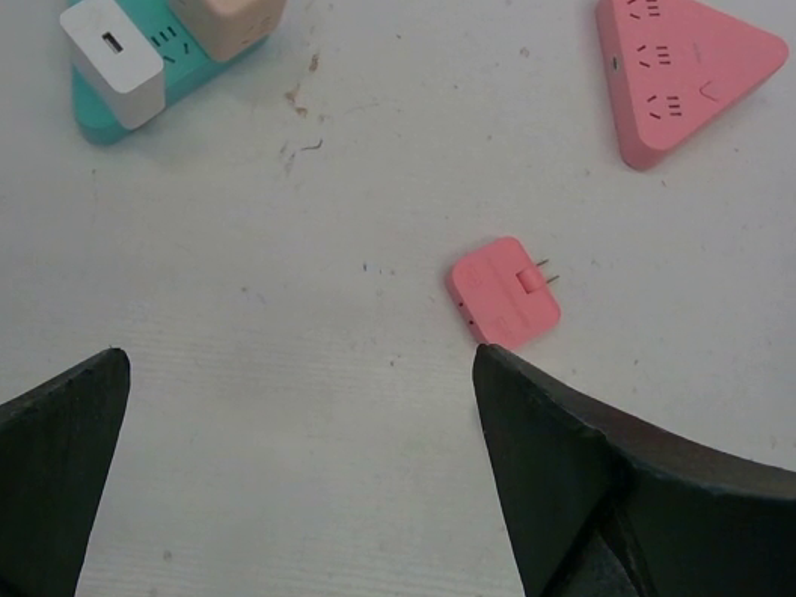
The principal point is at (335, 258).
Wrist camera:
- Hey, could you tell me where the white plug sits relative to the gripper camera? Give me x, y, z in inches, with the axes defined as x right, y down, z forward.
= (-4.6, -4.2, 12.1)
